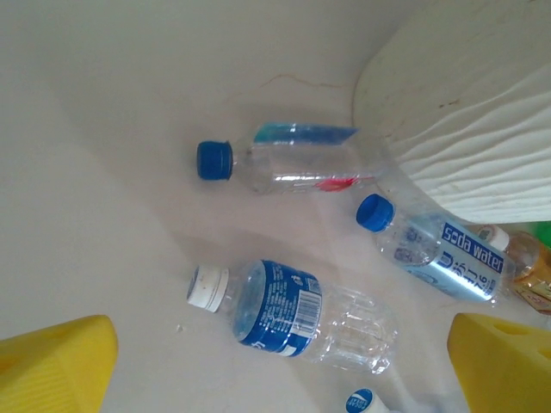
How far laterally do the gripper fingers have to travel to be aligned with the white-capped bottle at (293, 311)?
About 0.9 cm right.
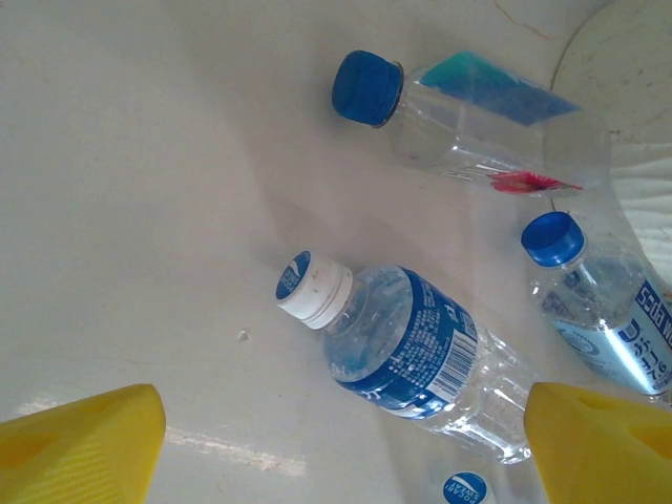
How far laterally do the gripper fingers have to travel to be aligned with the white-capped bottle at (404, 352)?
About 2.6 cm right.
